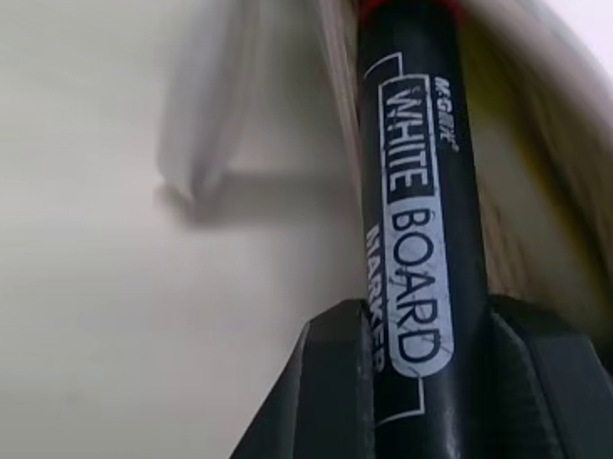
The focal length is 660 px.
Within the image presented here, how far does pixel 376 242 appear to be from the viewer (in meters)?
0.098

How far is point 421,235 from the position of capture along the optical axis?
96 mm

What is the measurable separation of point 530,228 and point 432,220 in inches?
1.38

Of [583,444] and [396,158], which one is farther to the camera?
[396,158]

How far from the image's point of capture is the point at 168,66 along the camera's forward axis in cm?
15.3

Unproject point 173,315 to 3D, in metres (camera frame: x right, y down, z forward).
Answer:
(-0.026, 0.017, 0.132)

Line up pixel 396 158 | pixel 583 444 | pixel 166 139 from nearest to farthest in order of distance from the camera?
1. pixel 583 444
2. pixel 396 158
3. pixel 166 139

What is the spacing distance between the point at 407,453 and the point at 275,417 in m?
0.019

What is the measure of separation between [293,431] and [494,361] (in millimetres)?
31

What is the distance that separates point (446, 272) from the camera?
0.092 meters

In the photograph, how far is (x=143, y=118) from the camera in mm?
144

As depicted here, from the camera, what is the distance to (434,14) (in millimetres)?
119

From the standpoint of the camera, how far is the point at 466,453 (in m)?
0.076

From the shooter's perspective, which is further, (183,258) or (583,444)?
(183,258)

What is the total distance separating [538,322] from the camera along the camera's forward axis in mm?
83

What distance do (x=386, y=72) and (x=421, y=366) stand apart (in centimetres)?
5.4

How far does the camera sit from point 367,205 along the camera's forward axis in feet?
0.346

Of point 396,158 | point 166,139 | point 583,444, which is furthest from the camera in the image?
point 166,139

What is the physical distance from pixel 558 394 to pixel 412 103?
0.058 meters

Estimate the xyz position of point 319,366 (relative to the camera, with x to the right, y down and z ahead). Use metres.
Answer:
(0.002, 0.016, 0.076)

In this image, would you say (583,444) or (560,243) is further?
(560,243)

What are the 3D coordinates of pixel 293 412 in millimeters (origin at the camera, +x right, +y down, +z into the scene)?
(-1, 19, 69)
